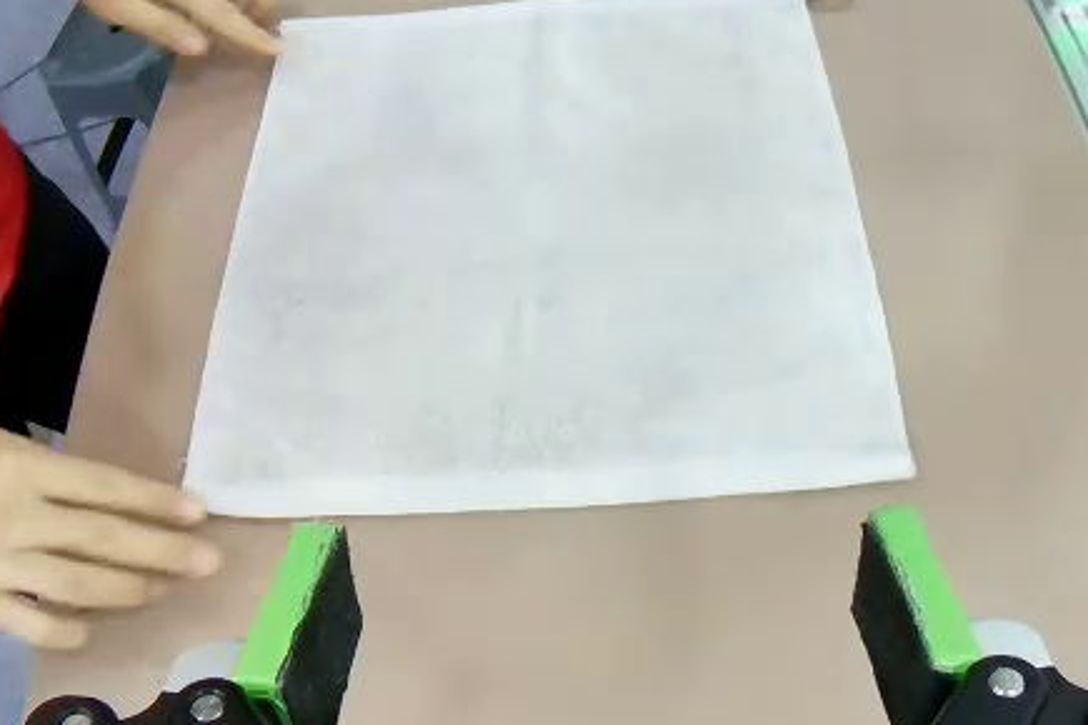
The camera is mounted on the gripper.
Estimate the cloth near (549, 256)'s real width, not how big it looks in the image. approx. 349 millimeters
Which is more close to camera, the cloth near (549, 256) or the stool near (103, 73)? the cloth
